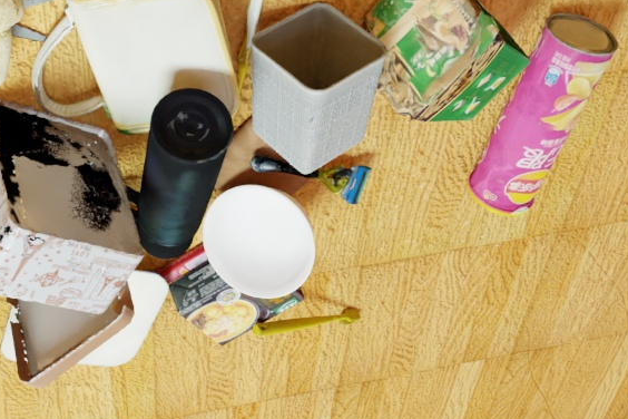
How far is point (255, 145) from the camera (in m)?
1.015
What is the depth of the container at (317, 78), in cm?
91.1
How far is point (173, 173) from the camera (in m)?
0.895
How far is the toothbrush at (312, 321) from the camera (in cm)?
118.7
